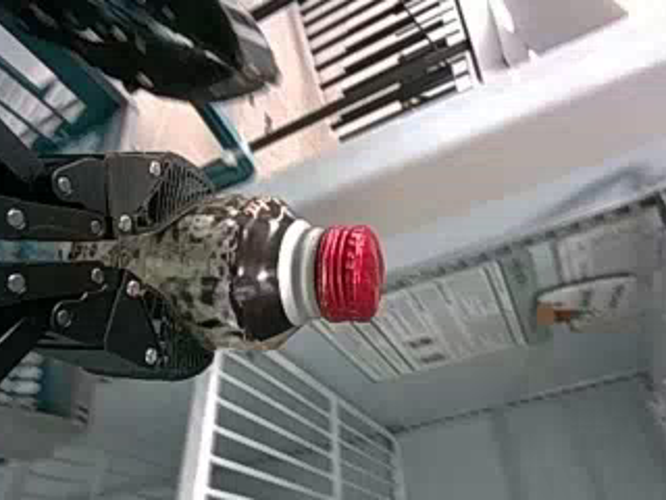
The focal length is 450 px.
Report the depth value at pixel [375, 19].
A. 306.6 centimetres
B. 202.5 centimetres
A
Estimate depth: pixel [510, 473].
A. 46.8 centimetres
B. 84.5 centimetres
A
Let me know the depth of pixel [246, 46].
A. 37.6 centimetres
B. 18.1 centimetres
B
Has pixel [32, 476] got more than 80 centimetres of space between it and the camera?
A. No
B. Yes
A
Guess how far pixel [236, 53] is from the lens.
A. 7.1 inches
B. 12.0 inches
A
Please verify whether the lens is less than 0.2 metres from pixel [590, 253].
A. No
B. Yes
A
